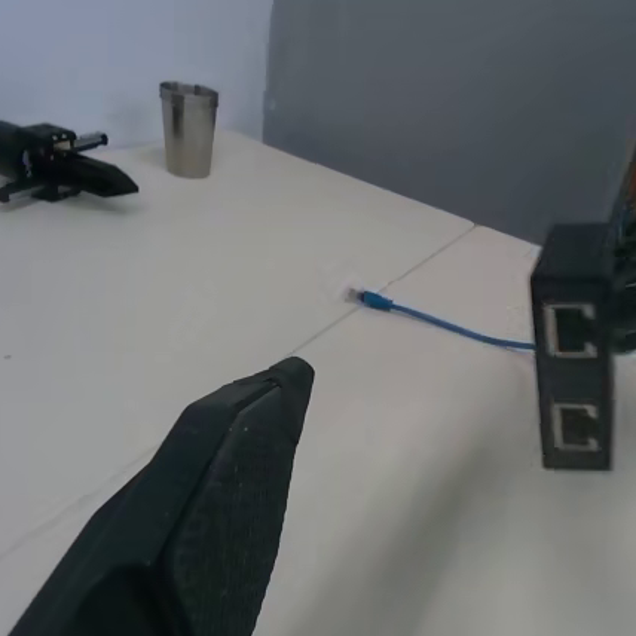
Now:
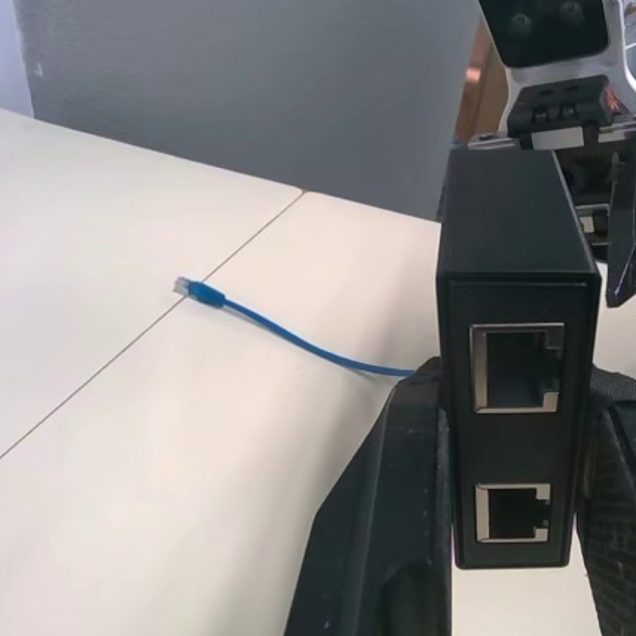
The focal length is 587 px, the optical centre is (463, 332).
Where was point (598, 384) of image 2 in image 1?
on the gripper
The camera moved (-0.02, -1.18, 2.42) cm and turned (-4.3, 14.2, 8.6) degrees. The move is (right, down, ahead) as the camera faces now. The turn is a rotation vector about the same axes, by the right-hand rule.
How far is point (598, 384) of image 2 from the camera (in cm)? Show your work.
Same point in image 1: it moves with the camera, so can't triangulate
Estimated depth ≈ 8.4 cm
